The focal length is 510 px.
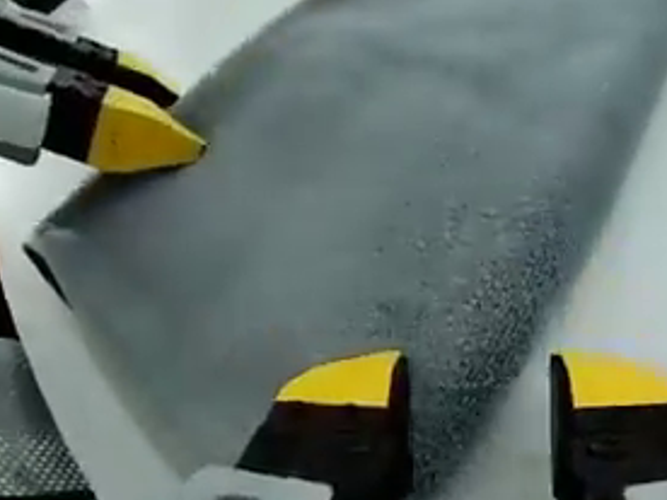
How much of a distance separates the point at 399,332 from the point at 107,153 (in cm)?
12.5

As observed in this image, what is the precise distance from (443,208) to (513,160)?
0.095 feet

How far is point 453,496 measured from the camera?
12.6 centimetres

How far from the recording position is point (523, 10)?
19.4 cm

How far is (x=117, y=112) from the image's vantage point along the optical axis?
0.173 m

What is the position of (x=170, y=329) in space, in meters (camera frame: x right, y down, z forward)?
(-0.055, 0.028, 0.163)

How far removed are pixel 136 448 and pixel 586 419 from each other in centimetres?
15.2

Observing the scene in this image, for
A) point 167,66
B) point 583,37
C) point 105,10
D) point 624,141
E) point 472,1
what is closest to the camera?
point 624,141

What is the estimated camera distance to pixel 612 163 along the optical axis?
5.96 inches

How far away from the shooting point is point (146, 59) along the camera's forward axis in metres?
0.303

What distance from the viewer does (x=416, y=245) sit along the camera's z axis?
15.2 centimetres

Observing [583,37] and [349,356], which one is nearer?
[349,356]

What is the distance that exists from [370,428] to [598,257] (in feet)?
0.326

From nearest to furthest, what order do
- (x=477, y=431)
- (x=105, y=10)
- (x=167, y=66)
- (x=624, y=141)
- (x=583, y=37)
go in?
(x=477, y=431) → (x=624, y=141) → (x=583, y=37) → (x=167, y=66) → (x=105, y=10)

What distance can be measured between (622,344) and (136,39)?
0.345m

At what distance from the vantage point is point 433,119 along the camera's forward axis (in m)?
0.175

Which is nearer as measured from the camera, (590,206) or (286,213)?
(590,206)

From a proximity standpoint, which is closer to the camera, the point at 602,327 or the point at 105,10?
the point at 602,327

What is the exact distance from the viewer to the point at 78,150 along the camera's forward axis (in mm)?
174

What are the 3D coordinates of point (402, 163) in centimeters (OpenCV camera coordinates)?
(2.3, -2.9, 16.9)

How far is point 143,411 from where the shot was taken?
0.175 metres

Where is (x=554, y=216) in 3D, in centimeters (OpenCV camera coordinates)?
(6.7, -0.9, 14.4)

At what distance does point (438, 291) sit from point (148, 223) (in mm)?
109
